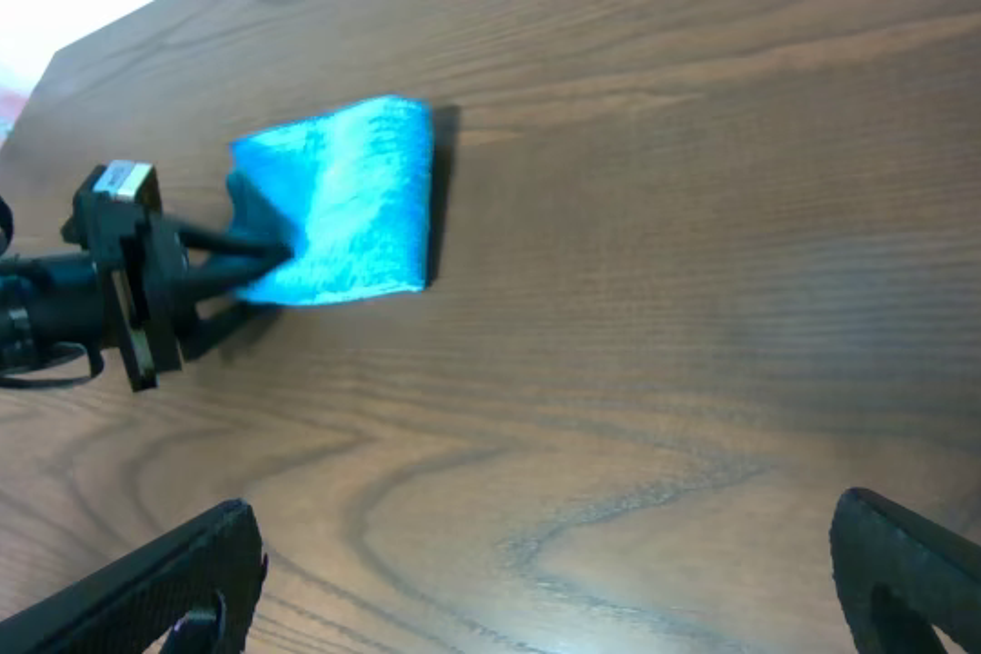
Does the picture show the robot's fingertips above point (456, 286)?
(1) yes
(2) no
(2) no
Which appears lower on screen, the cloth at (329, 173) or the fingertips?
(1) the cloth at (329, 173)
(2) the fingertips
(2) the fingertips
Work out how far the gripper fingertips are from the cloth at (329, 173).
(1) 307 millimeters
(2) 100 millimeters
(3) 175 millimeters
(1) 307 millimeters
